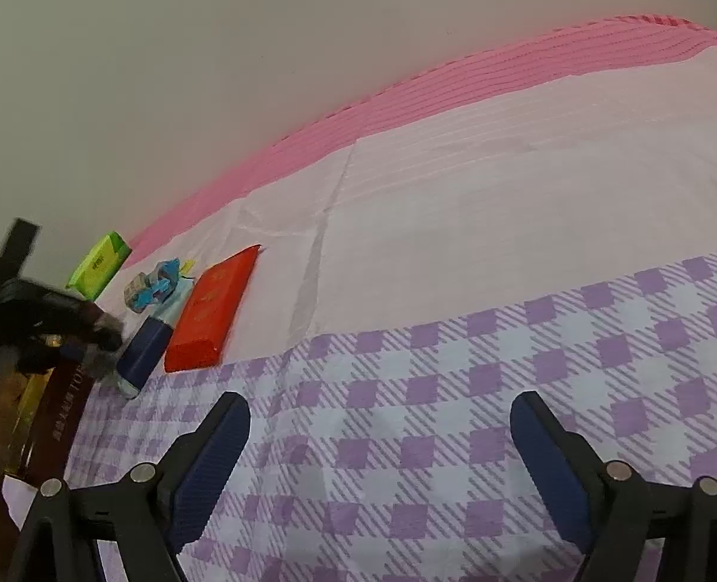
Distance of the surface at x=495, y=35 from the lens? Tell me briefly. Roughly 36.5 centimeters from the viewpoint.
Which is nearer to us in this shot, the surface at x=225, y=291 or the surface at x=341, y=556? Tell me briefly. The surface at x=341, y=556 is in front.
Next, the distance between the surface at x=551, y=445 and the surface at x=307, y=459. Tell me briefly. Estimated: 9.6 centimeters.
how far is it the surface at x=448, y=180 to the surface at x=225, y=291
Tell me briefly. It's about 17.3 centimeters.
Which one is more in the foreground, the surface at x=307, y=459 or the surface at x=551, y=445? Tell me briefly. The surface at x=551, y=445 is closest.
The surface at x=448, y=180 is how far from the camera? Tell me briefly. The surface at x=448, y=180 sits about 22.8 centimeters away.
